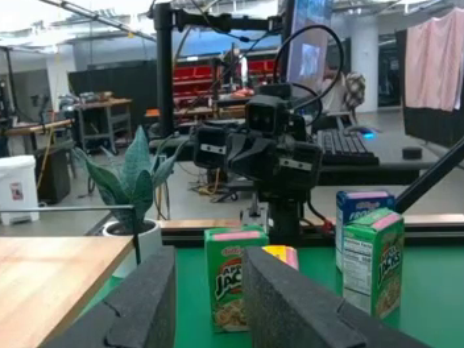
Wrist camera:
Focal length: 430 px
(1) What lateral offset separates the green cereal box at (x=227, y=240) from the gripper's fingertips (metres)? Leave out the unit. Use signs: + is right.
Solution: 0.053
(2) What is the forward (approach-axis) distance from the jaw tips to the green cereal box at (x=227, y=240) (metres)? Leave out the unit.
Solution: 0.350
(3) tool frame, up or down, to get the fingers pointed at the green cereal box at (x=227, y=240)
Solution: down
